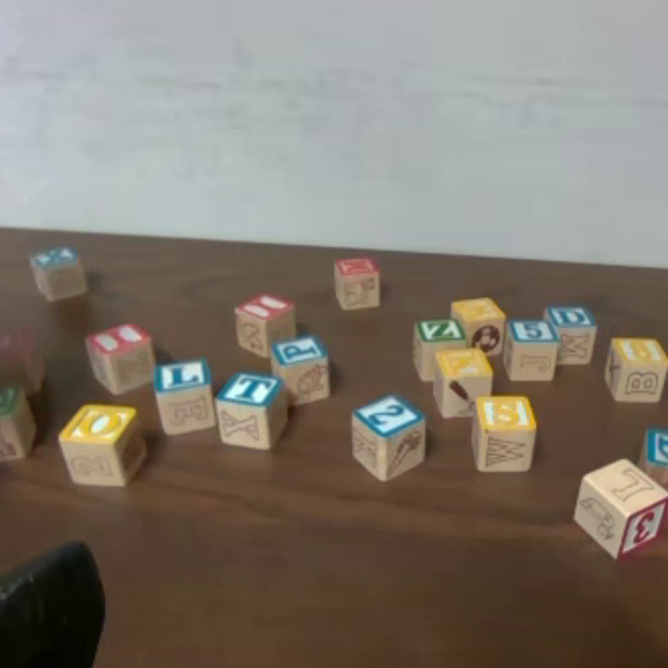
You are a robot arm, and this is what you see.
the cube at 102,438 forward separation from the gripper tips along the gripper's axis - 21 cm
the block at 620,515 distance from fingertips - 22 cm
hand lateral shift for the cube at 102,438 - left: 16 cm
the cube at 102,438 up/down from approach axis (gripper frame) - down: 10 cm
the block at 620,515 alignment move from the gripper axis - right: 9 cm, then down: 11 cm
